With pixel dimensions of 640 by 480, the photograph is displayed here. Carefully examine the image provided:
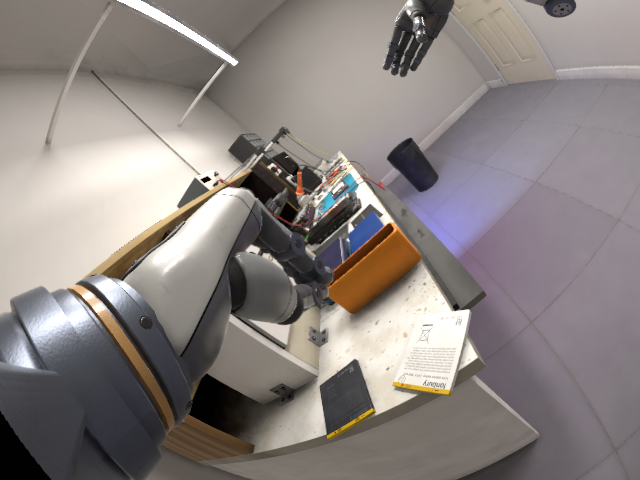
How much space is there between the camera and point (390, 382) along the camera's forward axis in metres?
0.214

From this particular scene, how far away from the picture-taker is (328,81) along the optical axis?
96.26 inches

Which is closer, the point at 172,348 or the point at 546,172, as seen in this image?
the point at 172,348

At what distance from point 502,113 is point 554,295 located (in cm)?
198.1

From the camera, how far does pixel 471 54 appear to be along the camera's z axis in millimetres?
2063

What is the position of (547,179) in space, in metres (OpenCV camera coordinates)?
(1.261, -0.335, 0.967)

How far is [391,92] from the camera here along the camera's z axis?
2.468 meters

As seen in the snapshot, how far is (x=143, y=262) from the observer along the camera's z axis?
72mm

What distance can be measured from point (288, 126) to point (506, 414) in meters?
2.959

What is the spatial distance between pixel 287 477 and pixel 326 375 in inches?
12.18

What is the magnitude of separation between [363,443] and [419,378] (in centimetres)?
14.5

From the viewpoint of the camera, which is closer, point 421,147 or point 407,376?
point 407,376

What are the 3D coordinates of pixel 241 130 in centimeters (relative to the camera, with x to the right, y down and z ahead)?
(-87.3, -121.7, 253.3)

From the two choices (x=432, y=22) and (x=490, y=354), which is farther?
(x=490, y=354)

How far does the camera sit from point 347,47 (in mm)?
2261

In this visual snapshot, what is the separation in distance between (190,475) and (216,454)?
0.540 feet

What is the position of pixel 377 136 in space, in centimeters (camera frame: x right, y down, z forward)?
(66.3, -119.4, 269.4)

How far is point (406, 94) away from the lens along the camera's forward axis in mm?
2466

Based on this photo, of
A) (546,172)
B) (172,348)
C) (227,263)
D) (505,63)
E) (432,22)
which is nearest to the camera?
(172,348)

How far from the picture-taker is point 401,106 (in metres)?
2.531

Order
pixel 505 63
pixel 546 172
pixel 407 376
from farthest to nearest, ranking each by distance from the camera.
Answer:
pixel 505 63
pixel 546 172
pixel 407 376

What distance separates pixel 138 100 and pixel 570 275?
97.49 inches

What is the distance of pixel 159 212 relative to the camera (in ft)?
2.636
